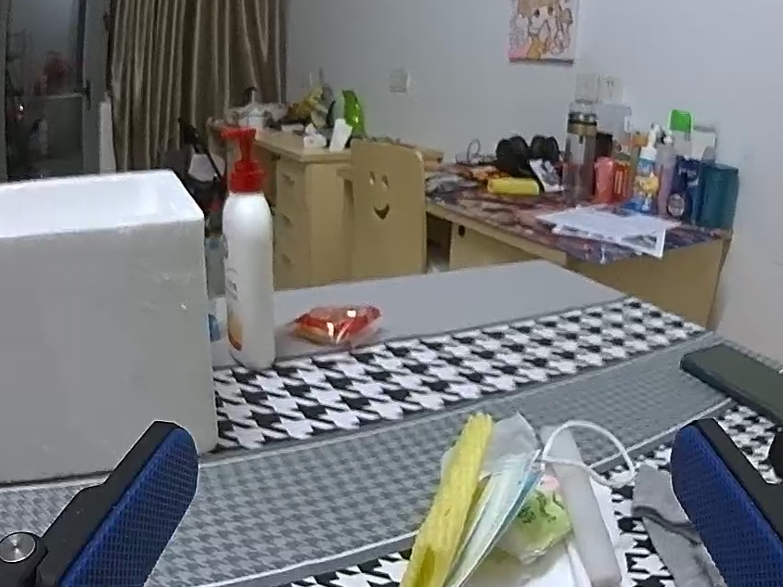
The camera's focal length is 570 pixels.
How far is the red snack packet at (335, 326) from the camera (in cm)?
54.3
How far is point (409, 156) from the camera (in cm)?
124.5
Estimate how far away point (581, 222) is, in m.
1.11
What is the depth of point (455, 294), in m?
0.67
